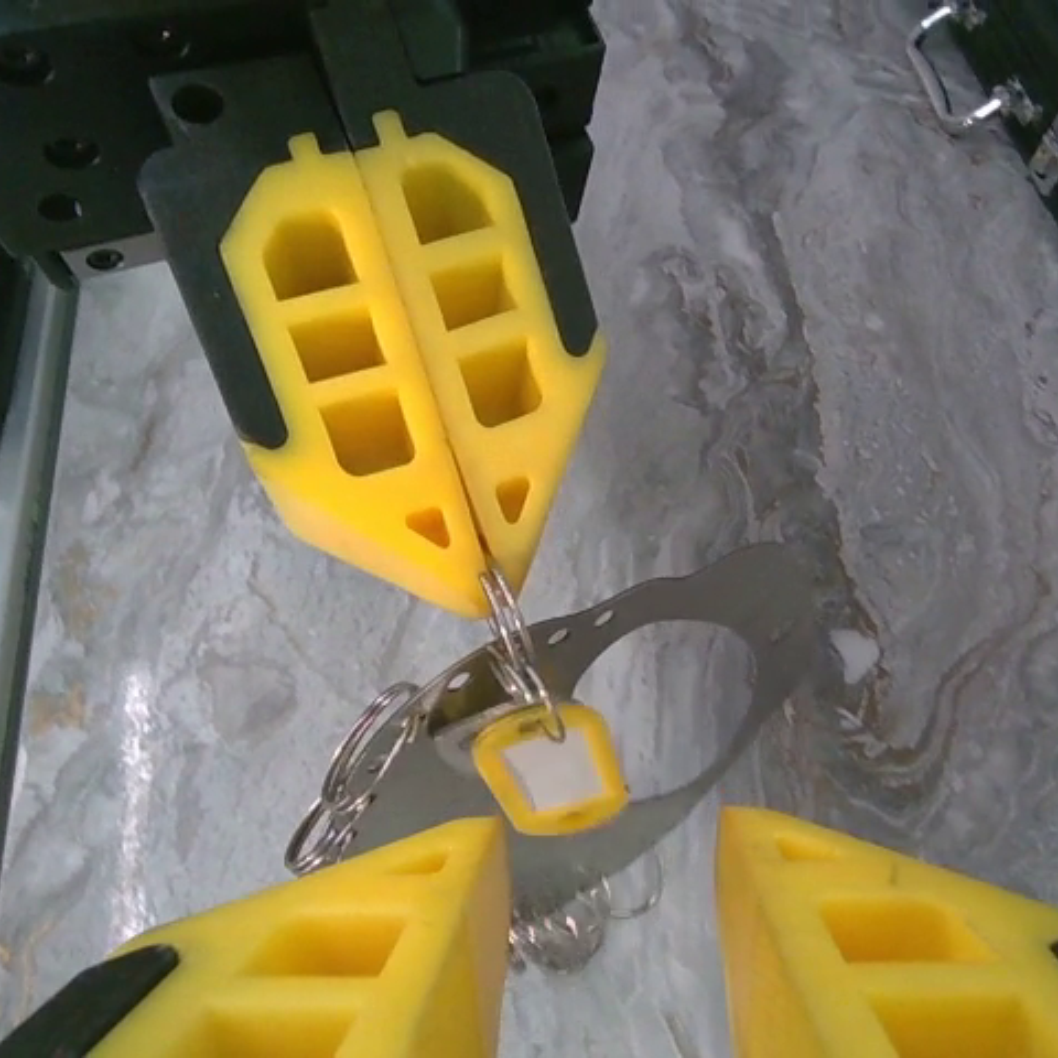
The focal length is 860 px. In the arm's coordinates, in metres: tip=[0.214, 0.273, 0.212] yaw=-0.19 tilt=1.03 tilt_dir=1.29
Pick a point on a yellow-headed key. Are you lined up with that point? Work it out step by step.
Yellow-headed key: at (547, 772)
Where the gripper would land, going straight down: (527, 1005)
Offset right in the image ≈ -0.006 m (measured in the arm's xy plane; from this camera angle, the point appears right of the landing spot)
Offset up in the image ≈ 0.019 m
Image right, in the arm's axes = (cos(yaw), sin(yaw)) = (cos(-0.19), sin(-0.19)) = (0.982, -0.189)
Image up, in the arm's axes = (-sin(yaw), cos(yaw)) = (0.189, 0.982)
Move = offset right × image right + offset up × image up = -0.006 × (0.982, -0.189) + 0.019 × (0.189, 0.982) = (-0.002, 0.020) m
Goal = tip + move = (0.214, 0.273) + (-0.002, 0.020) = (0.212, 0.293) m
Length of the move = √((-0.002)² + 0.020²) = 0.02010 m
Lined up (within 0.02 m)? 0.02010 ≥ 0.02, so no
